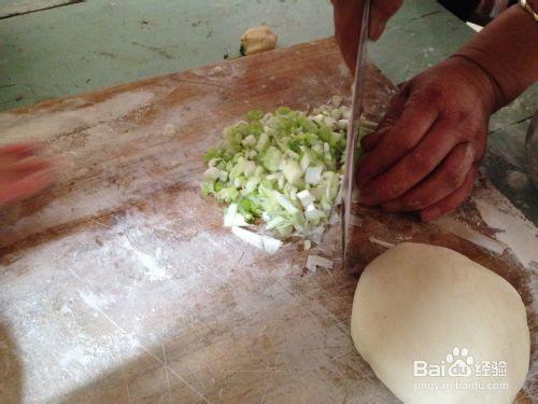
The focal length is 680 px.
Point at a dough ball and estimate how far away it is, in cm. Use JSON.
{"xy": [258, 40], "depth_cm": 84.9}
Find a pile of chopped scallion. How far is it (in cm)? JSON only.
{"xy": [281, 171], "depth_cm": 68.2}
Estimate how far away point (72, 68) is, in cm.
86.7
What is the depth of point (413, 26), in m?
0.920
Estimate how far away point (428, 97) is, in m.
0.664
